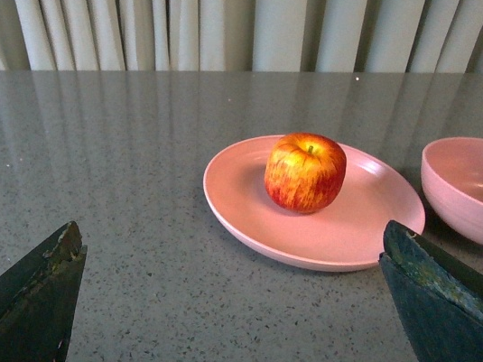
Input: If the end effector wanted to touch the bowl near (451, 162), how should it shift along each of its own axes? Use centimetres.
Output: The gripper should go 25.0 cm right, 12.0 cm down and 22.6 cm forward.
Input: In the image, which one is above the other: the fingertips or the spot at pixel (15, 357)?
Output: The fingertips appear above the spot at pixel (15, 357) in the image.
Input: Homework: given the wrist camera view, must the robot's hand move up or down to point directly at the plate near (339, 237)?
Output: Direction: down.
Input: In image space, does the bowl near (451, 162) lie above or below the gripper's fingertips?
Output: The bowl near (451, 162) appears above the gripper's fingertips in the shot.
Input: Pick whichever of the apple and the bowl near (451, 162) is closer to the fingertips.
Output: The nearer one: the apple.
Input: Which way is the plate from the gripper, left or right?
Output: That's right.
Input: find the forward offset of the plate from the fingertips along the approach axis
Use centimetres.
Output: 15.1 cm forward.
